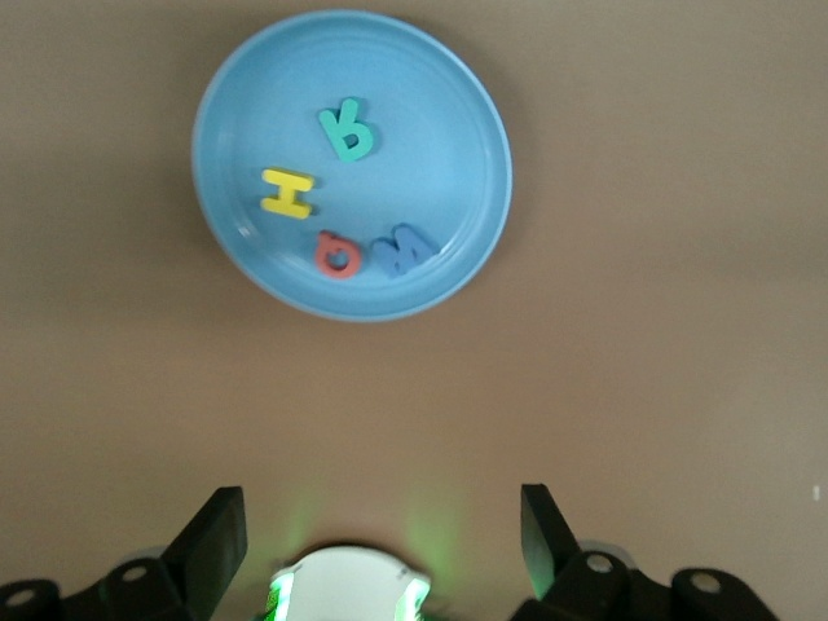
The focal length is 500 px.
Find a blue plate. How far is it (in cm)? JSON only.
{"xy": [435, 174], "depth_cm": 32.4}
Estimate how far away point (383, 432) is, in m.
0.47
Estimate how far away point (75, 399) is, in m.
0.46
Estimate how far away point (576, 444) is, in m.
0.47
